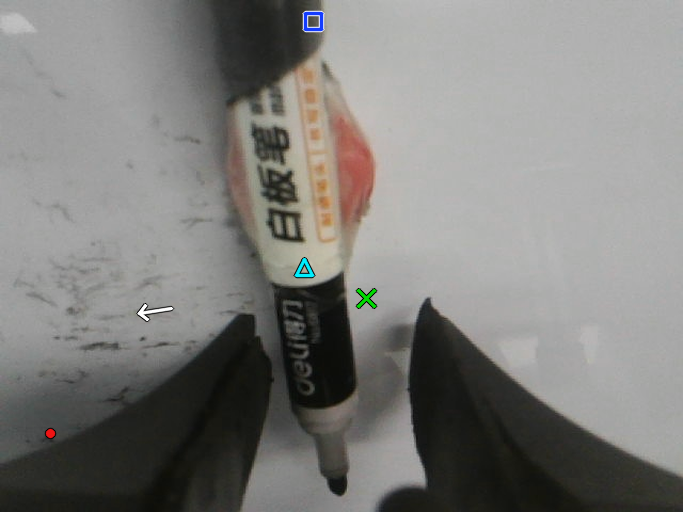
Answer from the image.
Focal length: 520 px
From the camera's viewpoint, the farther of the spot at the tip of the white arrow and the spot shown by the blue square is the spot at the tip of the white arrow.
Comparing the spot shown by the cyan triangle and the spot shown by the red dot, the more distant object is the spot shown by the red dot.
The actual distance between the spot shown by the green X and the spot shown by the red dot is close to 88 millimeters.
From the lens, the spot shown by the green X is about 129 millimeters away.
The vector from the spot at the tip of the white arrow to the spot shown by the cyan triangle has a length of 51 millimeters.
